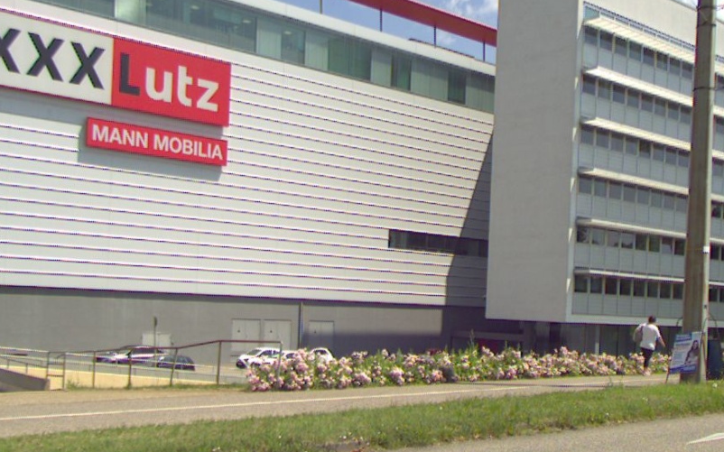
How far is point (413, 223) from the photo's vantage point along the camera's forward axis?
76.1 meters

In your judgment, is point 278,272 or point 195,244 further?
point 278,272

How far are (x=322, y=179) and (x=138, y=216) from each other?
15769 mm

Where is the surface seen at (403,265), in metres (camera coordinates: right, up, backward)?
(3.44, -3.23, -75.18)

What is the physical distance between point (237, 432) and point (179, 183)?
54129mm

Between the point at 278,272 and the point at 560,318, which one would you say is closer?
the point at 560,318

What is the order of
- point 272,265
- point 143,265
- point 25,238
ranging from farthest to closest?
point 272,265 → point 143,265 → point 25,238

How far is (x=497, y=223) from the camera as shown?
223ft

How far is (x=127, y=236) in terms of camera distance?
5949 cm

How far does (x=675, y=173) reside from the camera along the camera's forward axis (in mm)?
71033

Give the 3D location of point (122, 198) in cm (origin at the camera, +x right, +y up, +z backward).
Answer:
(-1589, 173, -5948)

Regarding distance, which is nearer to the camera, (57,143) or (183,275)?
(57,143)

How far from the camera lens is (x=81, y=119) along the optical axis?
190 feet

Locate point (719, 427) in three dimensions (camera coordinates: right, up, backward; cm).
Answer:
(503, -273, -1249)

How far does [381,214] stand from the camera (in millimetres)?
73904

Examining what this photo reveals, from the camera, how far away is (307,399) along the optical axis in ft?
45.1

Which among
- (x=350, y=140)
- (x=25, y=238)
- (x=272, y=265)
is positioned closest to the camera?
(x=25, y=238)

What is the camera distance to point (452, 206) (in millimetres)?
79220

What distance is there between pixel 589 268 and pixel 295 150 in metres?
23.3

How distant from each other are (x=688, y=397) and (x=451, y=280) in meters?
63.9

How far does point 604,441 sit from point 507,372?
347 inches

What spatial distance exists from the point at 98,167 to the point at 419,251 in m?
28.9

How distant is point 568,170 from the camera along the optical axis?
63218mm
